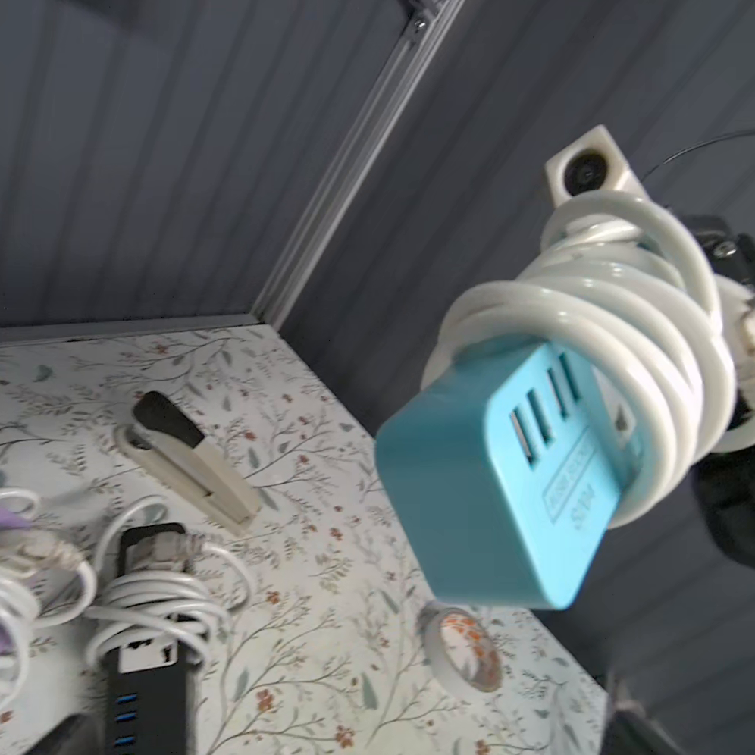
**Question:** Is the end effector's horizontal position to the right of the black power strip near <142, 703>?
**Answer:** yes

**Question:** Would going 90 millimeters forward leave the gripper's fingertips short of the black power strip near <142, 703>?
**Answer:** yes

